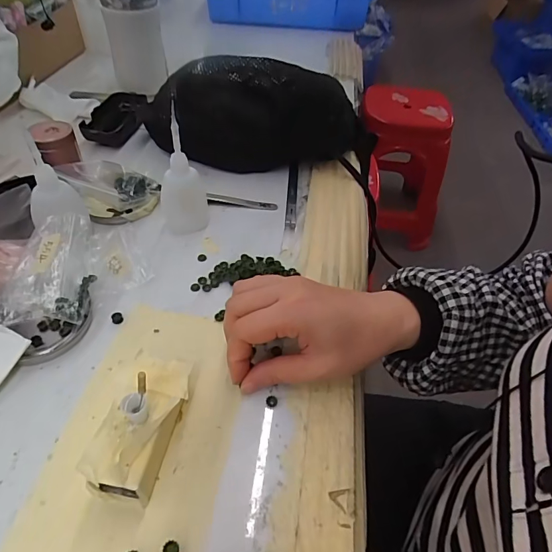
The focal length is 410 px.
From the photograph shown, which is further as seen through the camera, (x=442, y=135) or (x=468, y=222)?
(x=468, y=222)

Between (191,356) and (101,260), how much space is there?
131 mm

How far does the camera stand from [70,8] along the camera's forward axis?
652 millimetres

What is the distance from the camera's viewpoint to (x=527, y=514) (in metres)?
0.205

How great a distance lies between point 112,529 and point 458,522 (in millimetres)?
232

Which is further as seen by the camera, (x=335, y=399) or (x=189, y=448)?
(x=335, y=399)

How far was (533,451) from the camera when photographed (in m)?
0.219

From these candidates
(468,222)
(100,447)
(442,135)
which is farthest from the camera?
(468,222)

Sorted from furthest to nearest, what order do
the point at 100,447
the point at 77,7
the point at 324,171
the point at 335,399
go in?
the point at 77,7
the point at 324,171
the point at 335,399
the point at 100,447

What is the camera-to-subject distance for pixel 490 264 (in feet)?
5.674

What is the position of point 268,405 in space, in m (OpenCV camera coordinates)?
(-0.006, 0.093, 0.295)

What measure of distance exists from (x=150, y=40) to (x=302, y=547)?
601 millimetres

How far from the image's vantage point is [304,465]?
270mm

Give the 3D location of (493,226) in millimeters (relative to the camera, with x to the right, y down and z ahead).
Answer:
(930, -211, 1727)

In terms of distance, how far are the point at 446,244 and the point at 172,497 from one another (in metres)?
1.694

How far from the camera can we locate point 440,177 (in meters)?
1.367

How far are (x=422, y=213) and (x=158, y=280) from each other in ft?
4.303

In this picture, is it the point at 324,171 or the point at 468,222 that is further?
the point at 468,222

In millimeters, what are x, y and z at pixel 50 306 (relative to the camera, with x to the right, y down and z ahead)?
(-175, 23, 319)

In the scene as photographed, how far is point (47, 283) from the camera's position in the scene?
315 millimetres

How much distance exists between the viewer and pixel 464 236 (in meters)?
1.731

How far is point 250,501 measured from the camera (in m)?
0.255

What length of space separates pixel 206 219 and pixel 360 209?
0.563 feet
